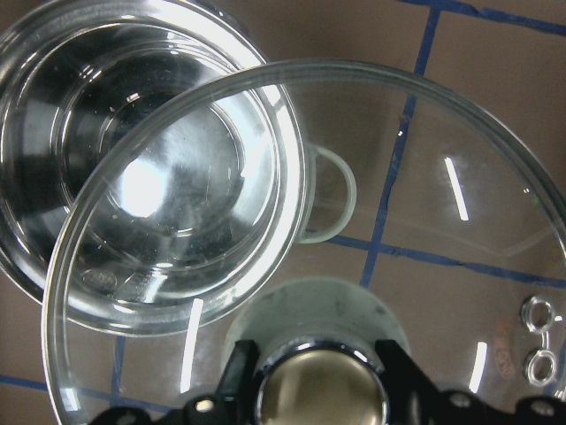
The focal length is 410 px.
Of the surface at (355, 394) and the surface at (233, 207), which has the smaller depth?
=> surface at (355, 394)
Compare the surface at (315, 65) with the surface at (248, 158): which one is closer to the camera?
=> surface at (315, 65)
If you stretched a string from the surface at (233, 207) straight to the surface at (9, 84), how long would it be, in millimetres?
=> 189
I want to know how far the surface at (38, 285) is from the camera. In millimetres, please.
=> 304
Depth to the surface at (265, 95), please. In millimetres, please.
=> 273
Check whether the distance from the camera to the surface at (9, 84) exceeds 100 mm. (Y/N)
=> Y
